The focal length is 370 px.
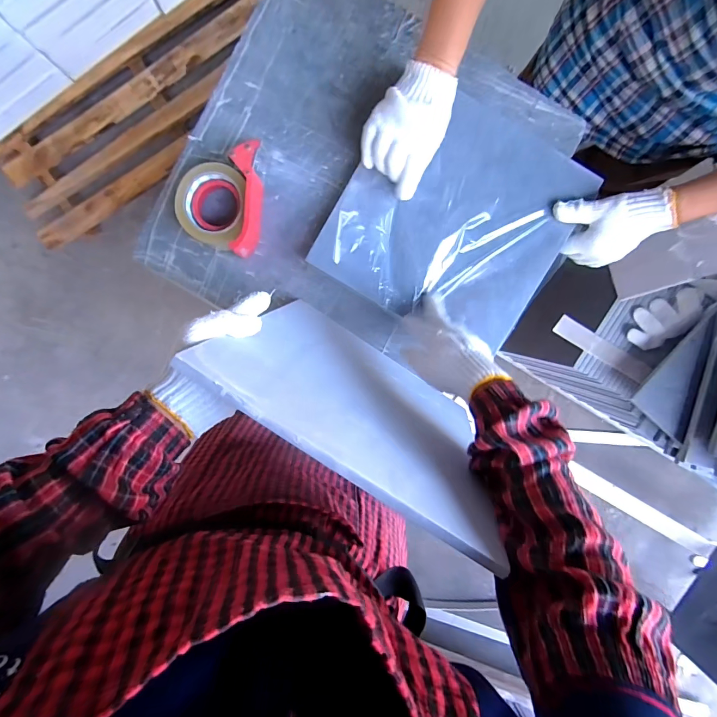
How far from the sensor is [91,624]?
0.580ft

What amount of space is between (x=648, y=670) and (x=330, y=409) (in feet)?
0.88

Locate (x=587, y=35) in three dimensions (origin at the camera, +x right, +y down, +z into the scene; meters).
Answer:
(0.335, -0.474, 0.559)

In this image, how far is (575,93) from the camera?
623 mm

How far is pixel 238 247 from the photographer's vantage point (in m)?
0.51

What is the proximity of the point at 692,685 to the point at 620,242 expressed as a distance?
157.4 cm

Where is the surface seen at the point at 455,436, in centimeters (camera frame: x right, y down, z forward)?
(11.4, 9.3, 43.3)

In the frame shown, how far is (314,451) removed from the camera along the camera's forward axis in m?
0.28

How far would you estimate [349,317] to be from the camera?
0.56 meters

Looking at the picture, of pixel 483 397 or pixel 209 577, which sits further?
pixel 483 397

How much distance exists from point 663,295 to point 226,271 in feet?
2.63

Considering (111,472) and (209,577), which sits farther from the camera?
(111,472)

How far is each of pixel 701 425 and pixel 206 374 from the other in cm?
76.1

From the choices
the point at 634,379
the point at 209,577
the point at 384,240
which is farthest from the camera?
the point at 634,379

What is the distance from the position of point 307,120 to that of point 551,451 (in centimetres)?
54.0

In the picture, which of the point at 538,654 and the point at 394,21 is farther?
the point at 394,21

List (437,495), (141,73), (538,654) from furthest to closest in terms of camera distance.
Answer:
(141,73), (437,495), (538,654)

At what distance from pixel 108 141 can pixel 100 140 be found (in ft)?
0.08

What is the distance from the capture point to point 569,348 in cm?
73.5

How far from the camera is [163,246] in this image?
55.6 centimetres

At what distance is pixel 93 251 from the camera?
1.09 metres

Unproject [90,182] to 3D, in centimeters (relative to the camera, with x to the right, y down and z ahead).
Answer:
(-75.3, -49.4, 104.6)

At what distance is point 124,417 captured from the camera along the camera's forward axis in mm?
279
